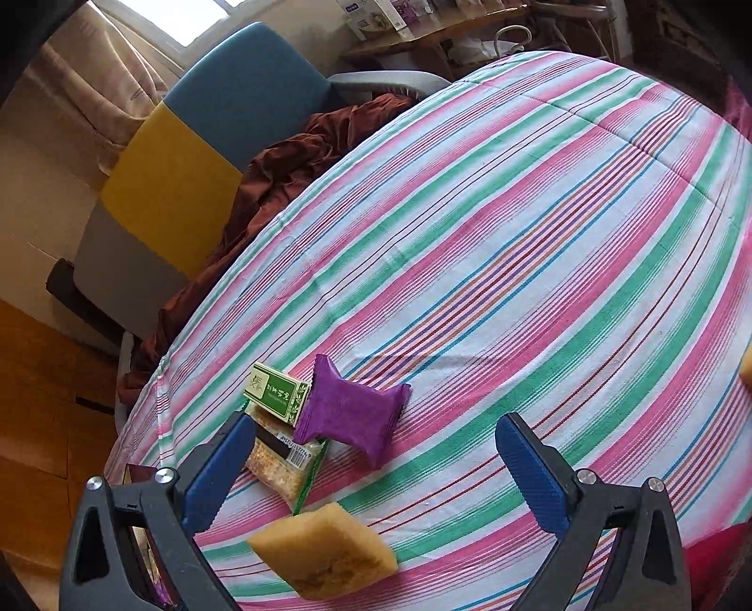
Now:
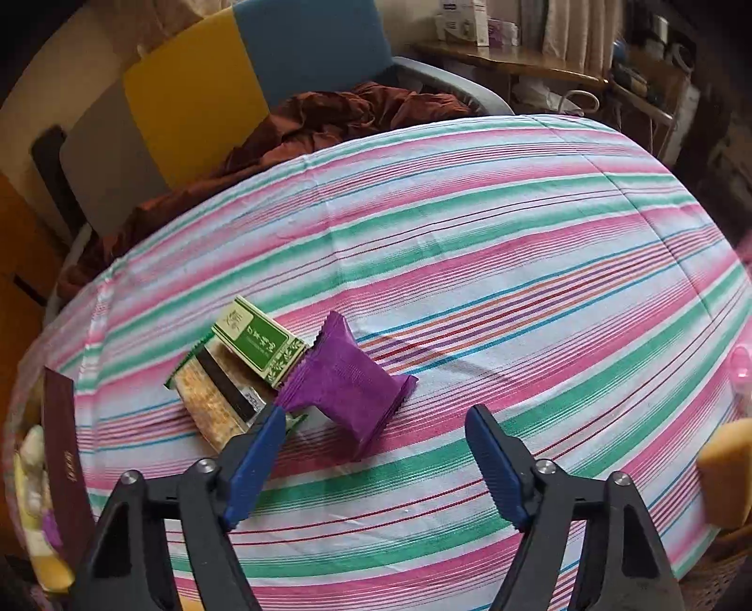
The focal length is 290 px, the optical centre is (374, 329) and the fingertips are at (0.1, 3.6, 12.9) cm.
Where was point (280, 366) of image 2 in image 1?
[295, 409]
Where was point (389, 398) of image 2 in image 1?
[384, 411]
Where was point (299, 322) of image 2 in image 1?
[310, 367]
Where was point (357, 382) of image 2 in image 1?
[346, 407]
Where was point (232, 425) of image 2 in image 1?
[277, 464]
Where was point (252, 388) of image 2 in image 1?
[284, 432]
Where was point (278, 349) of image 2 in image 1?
[291, 396]
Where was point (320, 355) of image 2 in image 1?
[316, 392]
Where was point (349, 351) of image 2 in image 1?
[334, 383]
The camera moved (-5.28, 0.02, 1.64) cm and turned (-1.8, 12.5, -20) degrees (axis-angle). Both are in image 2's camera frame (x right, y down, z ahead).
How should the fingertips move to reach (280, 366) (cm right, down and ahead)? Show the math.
In image 1: (295, 409)
Lens distortion: small
With the camera's turn undone = (295, 409) rotated by (1.8, -12.5, 20) degrees = (199, 361)
Shift in x = 199 - 280 = -81 px
Pixels from centre = 199 - 374 = -175 px
Depth = (focal length * move right - pixels from centre * move ahead) / shift = (290 * (-5.28) - (-175) * 1.64) / (-81) = (-1531.2 - (-287)) / (-81) = -1244.2 / (-81) = 15.4 cm
Right of the camera ≈ -5.2 cm
Down from the camera ≈ 2.1 cm
Offset = (right, down, depth) - fingertips = (-5.2, 2.1, 15.4) - (0.1, 3.6, 12.9) = (-5.3, -1.5, 2.5) cm
Is that point where the fingertips would close? no
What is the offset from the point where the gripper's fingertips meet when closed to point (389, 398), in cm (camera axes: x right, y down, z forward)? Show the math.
In image 1: (384, 411)
Lens distortion: small
With the camera's turn undone = (384, 411) rotated by (1.8, -12.5, 20) degrees = (294, 391)
Shift in x = 294 - 389 = -95 px
Pixels from centre = 294 - 374 = -80 px
Depth = (focal length * move right - pixels from centre * move ahead) / shift = (290 * (-5.28) - (-80) * 1.64) / (-95) = (-1531.2 - (-131.2)) / (-95) = -1400 / (-95) = 14.7 cm
Right of the camera = (x - centre x) * depth / focal length = (389 - 374) * 14.7 / 290 = 0.8 cm
Down from the camera = (y - centre y) * depth / focal length = (398 - 329) * 14.7 / 290 = 3.5 cm
Offset = (right, down, depth) - fingertips = (0.8, 3.5, 14.7) - (0.1, 3.6, 12.9) = (0.7, -0.1, 1.8) cm
Is that point where the fingertips would close? no
